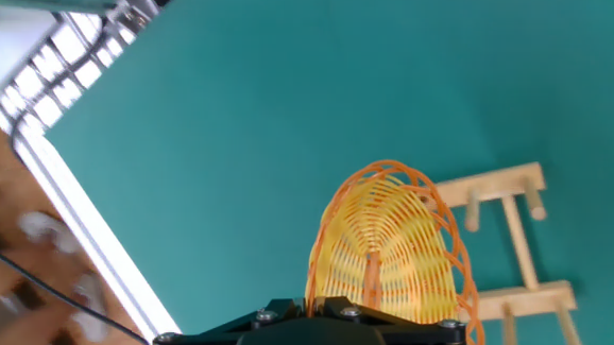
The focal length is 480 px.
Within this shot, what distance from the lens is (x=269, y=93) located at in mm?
483

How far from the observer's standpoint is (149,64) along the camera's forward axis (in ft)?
1.701

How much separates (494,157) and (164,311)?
42.8 centimetres

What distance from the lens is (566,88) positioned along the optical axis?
1.296 ft

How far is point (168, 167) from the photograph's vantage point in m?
0.542

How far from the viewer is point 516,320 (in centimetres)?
44.9

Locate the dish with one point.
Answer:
(390, 251)

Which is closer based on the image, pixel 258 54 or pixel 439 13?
pixel 439 13

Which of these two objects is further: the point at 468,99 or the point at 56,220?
the point at 56,220

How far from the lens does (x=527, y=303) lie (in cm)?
42.3

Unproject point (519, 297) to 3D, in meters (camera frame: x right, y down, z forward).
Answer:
(0.190, 0.112, 0.424)

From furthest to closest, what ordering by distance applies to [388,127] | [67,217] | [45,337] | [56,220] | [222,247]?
1. [56,220]
2. [45,337]
3. [67,217]
4. [222,247]
5. [388,127]

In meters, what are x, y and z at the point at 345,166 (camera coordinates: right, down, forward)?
(0.038, -0.006, 0.473)

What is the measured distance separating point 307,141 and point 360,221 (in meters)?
0.212

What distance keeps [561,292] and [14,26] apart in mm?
641

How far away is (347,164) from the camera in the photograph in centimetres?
47.2

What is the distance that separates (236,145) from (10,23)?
0.314 m

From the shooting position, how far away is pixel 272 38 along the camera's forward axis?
46.8cm
